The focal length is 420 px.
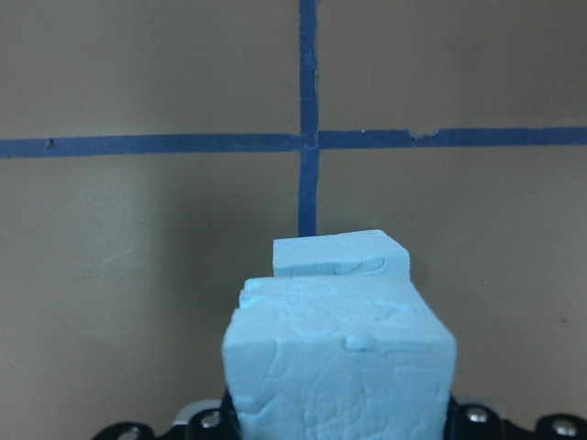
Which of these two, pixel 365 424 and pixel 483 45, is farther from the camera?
pixel 483 45

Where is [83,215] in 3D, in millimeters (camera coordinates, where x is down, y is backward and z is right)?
(-2, -233, -117)

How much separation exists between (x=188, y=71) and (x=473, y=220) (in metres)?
0.177

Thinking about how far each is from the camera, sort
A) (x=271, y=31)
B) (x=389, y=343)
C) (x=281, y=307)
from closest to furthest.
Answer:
(x=389, y=343)
(x=281, y=307)
(x=271, y=31)

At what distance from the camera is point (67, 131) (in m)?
0.225

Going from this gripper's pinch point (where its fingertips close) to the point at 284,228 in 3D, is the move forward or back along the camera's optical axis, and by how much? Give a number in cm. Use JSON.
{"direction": "forward", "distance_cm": 7.8}

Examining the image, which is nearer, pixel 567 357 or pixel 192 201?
pixel 192 201

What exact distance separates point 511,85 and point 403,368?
182 millimetres

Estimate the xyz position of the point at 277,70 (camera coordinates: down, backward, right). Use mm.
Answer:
(-79, -224, -11)

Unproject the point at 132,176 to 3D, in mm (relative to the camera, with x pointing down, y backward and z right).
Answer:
(-23, -230, -90)

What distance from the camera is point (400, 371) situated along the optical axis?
0.115 metres

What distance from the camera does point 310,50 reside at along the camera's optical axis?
222 mm

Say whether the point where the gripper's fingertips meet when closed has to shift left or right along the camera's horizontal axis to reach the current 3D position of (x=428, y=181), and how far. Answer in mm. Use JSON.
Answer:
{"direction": "right", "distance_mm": 61}

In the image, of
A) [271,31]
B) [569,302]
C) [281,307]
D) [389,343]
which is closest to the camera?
[389,343]

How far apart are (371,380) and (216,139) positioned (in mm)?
156

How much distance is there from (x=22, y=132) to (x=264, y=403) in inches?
7.90

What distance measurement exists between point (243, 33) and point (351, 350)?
174 millimetres

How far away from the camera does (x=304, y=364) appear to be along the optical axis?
0.380 feet

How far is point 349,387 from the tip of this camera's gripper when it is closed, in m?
0.045

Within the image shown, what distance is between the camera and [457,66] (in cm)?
22.6

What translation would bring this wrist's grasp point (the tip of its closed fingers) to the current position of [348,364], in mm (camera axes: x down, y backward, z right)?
(-19, 44, 2)

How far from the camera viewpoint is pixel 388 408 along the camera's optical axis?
118 mm

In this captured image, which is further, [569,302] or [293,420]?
[569,302]

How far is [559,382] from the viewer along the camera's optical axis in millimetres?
261

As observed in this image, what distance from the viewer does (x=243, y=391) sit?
11.6 cm

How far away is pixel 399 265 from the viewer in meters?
0.186

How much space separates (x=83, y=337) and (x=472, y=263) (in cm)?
22.9
